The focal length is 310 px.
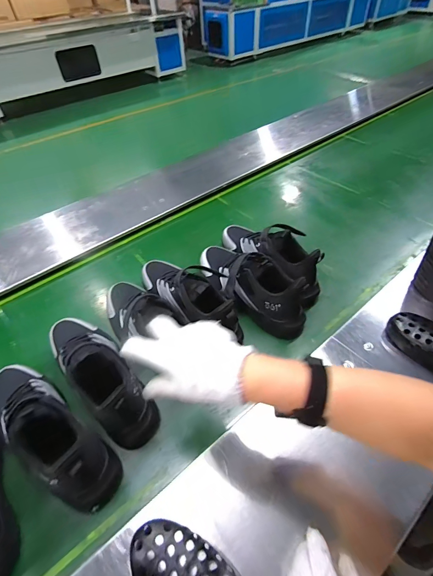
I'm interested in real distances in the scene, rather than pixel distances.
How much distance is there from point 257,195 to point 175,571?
2.984 feet

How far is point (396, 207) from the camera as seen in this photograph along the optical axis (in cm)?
103.3

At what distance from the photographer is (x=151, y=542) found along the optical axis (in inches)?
14.18

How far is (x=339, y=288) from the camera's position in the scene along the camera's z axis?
72.7 centimetres

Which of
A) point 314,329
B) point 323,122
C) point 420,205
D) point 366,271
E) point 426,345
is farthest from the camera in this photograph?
point 323,122

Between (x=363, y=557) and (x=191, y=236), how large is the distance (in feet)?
2.477

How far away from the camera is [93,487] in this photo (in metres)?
0.438

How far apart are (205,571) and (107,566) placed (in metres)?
0.133

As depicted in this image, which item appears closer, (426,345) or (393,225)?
(426,345)

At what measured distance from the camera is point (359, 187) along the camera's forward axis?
3.289 feet

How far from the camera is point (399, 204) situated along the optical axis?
104.2cm

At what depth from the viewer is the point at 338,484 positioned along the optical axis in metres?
0.536

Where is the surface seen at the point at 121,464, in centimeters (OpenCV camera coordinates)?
(-14.8, 27.5, 47.4)

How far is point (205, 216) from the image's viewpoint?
93.8cm

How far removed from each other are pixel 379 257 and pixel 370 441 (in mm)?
597

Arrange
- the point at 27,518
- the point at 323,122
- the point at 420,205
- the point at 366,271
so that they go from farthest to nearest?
1. the point at 323,122
2. the point at 420,205
3. the point at 366,271
4. the point at 27,518

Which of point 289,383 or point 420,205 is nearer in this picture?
point 289,383

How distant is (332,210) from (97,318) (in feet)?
2.503

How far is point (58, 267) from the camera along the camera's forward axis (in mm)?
797

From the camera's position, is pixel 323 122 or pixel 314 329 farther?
pixel 323 122

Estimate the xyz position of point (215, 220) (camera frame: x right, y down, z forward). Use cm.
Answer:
(-0.3, -20.6, 92.9)

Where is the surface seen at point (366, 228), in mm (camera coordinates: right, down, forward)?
(439, -175, 899)

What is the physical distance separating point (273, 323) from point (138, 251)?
0.420m
